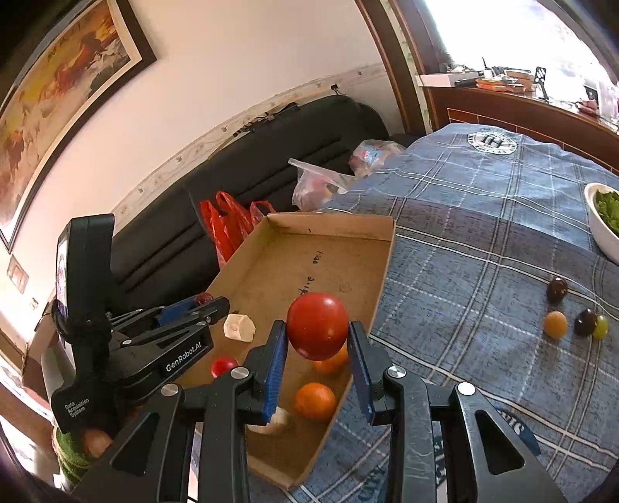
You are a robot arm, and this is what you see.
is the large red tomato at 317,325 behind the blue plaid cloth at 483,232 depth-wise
No.
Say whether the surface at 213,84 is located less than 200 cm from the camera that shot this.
Yes.
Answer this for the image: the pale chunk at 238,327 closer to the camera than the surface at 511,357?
No.
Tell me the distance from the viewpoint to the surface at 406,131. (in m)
I'd say 1.234 m.
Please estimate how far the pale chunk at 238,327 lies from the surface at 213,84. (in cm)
It comes to 133.4 cm.
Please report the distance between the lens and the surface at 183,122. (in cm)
About 97.4 cm.
